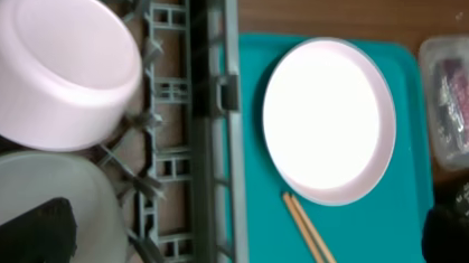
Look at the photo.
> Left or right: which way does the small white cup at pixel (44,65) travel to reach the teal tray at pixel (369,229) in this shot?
right
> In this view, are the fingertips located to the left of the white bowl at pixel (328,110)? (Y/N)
Y
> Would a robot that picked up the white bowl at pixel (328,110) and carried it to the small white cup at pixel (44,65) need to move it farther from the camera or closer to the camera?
closer
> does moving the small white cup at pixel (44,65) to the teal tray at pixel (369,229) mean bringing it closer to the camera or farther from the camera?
farther
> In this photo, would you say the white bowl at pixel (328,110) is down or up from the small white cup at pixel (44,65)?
down
